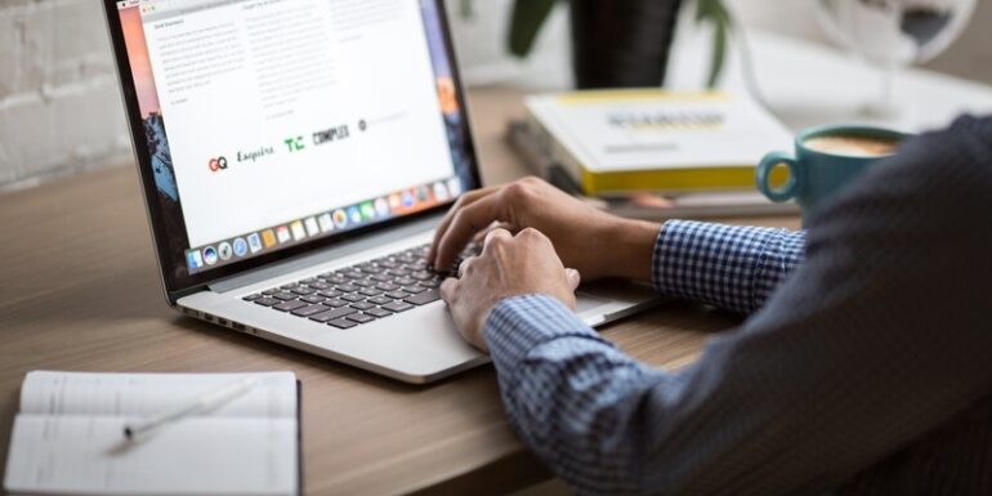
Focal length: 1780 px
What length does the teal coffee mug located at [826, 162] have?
Probably 0.4 feet.
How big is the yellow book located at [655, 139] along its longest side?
I'd put the yellow book located at [655, 139] at 0.8 feet.
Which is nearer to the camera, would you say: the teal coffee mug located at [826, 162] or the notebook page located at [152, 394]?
The notebook page is closest.
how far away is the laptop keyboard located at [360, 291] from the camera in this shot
It's 4.5 feet away.
